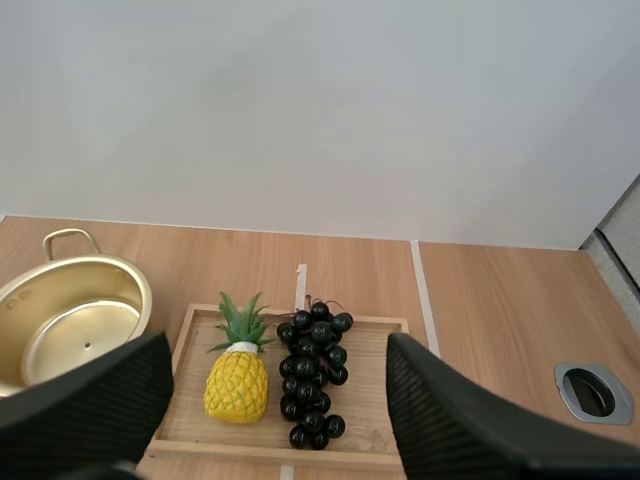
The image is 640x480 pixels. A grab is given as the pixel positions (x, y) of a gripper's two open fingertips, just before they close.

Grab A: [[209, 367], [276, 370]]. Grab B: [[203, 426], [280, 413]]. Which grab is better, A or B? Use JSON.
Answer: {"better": "A", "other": "slips"}

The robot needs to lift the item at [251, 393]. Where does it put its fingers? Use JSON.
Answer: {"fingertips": [[202, 360], [274, 359]]}

